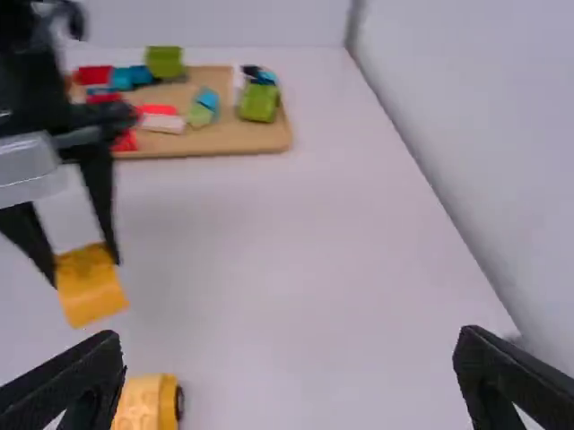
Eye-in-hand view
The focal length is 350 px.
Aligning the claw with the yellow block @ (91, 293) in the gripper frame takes 11.6cm to the left and 5.6cm down.
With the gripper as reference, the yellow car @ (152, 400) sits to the left.
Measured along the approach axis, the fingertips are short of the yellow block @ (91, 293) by 9.4cm.
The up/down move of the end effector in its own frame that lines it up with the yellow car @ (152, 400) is 17.7cm down.
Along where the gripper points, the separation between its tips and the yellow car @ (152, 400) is 11.4cm.
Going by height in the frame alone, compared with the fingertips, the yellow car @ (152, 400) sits lower.
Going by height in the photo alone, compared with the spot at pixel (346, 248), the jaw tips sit lower.
